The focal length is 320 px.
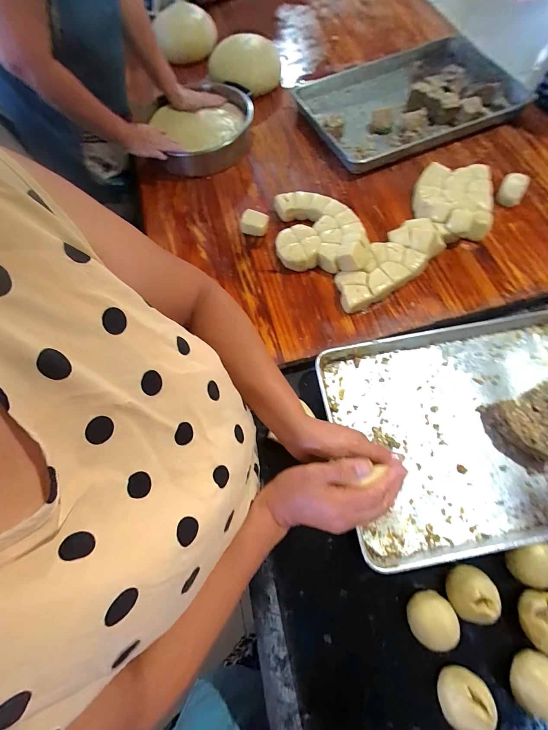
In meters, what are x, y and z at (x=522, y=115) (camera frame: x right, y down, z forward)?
(0.672, -0.676, 0.854)

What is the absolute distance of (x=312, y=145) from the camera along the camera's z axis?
90.4 cm

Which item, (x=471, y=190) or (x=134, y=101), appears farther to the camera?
(x=134, y=101)

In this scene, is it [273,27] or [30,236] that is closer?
[30,236]

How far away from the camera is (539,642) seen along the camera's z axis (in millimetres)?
477

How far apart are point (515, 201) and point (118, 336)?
3.267 feet

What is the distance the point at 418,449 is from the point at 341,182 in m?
0.723

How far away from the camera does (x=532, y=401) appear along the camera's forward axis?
1.995 ft

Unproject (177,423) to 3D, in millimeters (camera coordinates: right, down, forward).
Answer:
(-80, 48, 261)

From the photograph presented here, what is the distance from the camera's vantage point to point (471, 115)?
89.7 cm

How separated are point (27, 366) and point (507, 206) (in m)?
1.053

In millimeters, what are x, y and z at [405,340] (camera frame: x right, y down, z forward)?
(276, -51, 666)

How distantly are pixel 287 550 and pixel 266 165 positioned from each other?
99.3 cm

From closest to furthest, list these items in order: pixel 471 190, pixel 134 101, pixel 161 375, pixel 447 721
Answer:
pixel 161 375 < pixel 447 721 < pixel 471 190 < pixel 134 101

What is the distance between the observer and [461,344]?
27.76 inches

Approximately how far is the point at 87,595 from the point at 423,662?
0.578 metres

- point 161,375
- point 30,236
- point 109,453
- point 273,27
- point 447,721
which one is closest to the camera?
point 30,236

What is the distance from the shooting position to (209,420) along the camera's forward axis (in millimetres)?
286

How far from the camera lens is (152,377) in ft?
0.811

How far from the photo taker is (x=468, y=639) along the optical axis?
0.522m

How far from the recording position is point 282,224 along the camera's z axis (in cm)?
83.9

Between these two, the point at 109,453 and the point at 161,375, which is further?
the point at 161,375

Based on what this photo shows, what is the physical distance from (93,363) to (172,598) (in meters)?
0.172
